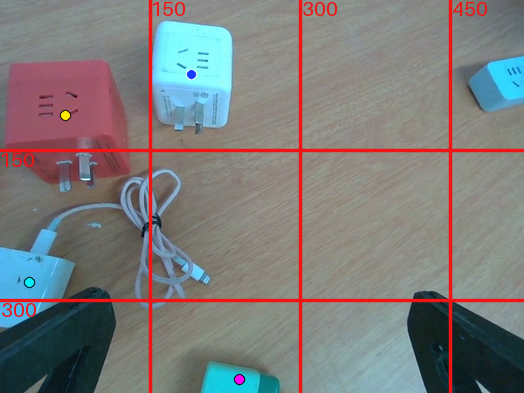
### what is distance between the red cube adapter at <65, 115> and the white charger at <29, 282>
about 10.1cm

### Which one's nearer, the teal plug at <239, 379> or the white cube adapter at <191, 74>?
the teal plug

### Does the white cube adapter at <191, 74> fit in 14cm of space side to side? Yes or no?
yes

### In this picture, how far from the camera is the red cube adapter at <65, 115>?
about 19.2cm

